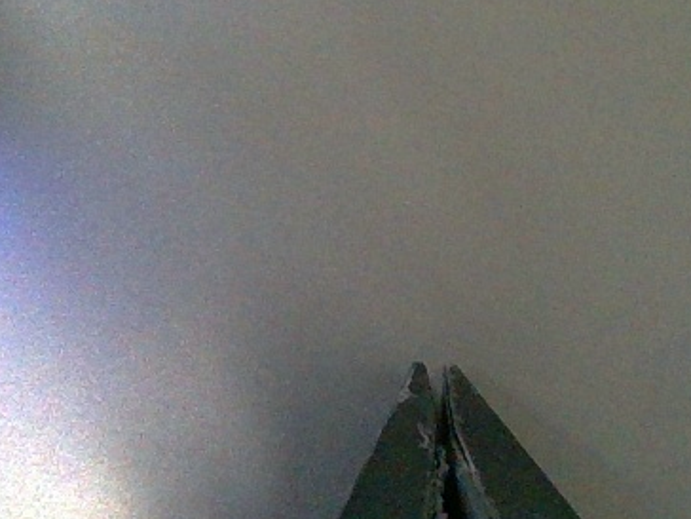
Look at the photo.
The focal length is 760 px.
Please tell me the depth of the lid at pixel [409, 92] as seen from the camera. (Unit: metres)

0.115 m

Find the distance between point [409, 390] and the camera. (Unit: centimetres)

8.8 cm

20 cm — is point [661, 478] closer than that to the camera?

yep

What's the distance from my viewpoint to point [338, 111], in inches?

4.4 in

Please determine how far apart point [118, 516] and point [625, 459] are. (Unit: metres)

0.069 m

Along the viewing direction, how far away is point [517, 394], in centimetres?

10.7 cm

